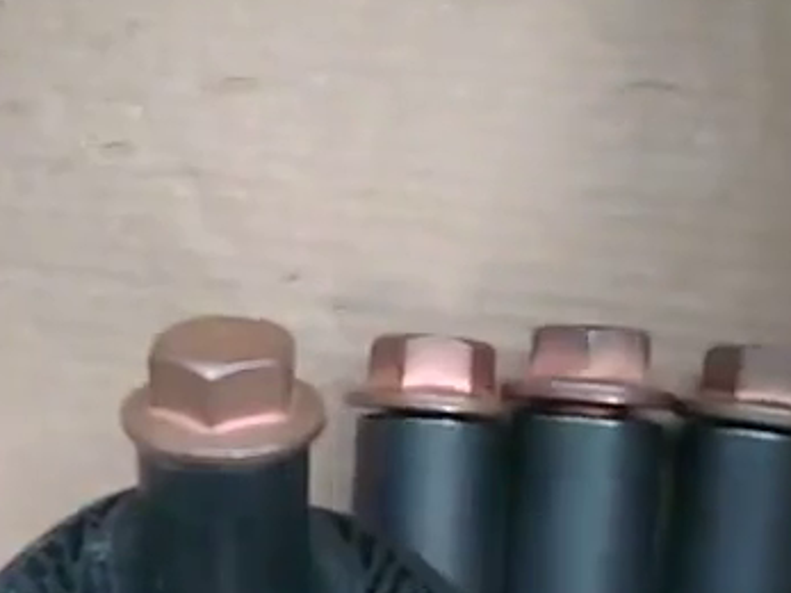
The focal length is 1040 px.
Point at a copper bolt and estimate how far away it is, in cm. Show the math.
Pixel: (420, 372)
Edge pixels: (367, 369), (495, 378)
Size in the image = √((495 - 367)² + (378 - 369)²) = 128 px
Actual size ≈ 1.6 cm
Distance = focal length × actual size / size in the image = 1040 × 1.6 / 128 = 13.0 cm
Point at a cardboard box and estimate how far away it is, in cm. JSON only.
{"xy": [51, 71], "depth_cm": 16.8}
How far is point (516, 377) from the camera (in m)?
0.150
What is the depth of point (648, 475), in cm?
13.1
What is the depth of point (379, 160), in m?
0.158
